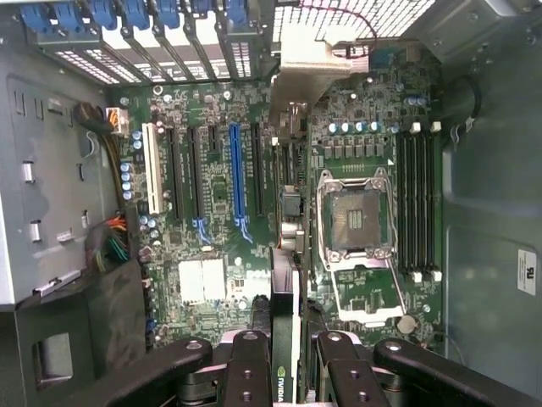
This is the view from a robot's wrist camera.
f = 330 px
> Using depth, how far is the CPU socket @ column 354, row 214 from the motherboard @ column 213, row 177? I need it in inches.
Around 5.7 inches.
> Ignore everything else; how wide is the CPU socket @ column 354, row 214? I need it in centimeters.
7.7 centimeters
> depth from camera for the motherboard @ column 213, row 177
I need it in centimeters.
It's about 33.2 centimeters away.
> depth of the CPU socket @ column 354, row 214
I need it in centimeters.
I'd say 33.8 centimeters.
